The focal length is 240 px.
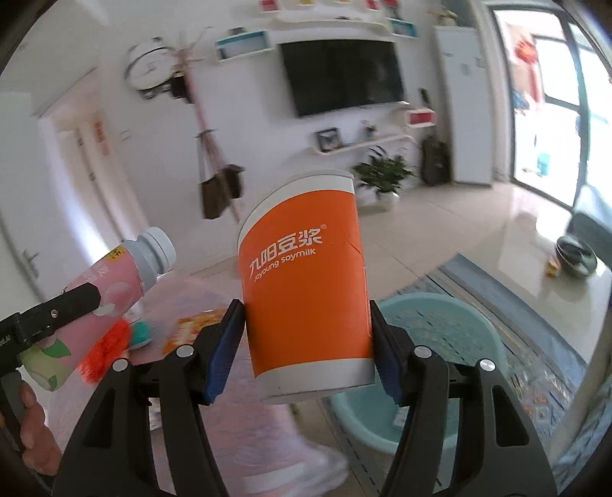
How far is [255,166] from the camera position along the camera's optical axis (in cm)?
163.4

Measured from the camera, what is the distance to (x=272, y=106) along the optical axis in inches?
57.36

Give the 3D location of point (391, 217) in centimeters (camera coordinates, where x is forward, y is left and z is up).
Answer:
(181.5, -69.2, 25.4)

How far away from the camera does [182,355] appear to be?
69mm

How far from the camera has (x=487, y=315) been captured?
517mm

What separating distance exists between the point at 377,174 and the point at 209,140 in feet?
4.107

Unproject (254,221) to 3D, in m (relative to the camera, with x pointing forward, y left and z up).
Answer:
(0.114, 0.025, 0.013)

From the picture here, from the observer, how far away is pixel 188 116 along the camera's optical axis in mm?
1282

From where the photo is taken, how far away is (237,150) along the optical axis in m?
1.536

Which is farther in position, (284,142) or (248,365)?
(284,142)

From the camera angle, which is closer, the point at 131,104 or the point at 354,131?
the point at 131,104

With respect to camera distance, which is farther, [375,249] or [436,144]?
[436,144]

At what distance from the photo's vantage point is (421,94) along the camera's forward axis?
1.736 m

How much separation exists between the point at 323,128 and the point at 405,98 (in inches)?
34.34

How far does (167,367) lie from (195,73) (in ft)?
5.882

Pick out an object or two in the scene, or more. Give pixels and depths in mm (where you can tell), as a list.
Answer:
- patterned blue rug (536, 333)
- round light-blue plastic basin (474, 325): 291 mm

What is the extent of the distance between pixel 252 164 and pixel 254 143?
0.161 m

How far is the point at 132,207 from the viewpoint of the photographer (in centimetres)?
261.9
